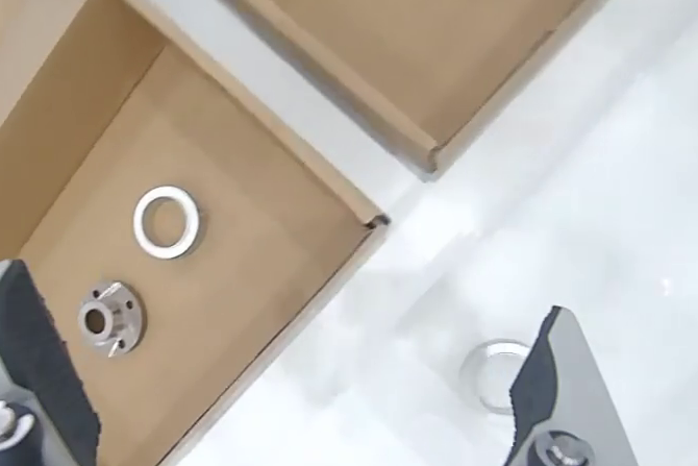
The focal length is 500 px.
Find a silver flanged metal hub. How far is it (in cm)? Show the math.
Location: (111, 319)
Endpoints: (93, 346), (133, 290)
Span in pixels = √((133 − 93)² + (346 − 290)²) = 69 px
Actual span ≈ 5.0 cm
Depth = focal length × actual span / span in pixels = 500 × 5.0 / 69 = 36.2 cm
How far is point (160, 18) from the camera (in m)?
0.278
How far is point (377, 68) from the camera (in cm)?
31.0
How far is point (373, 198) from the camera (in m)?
0.317
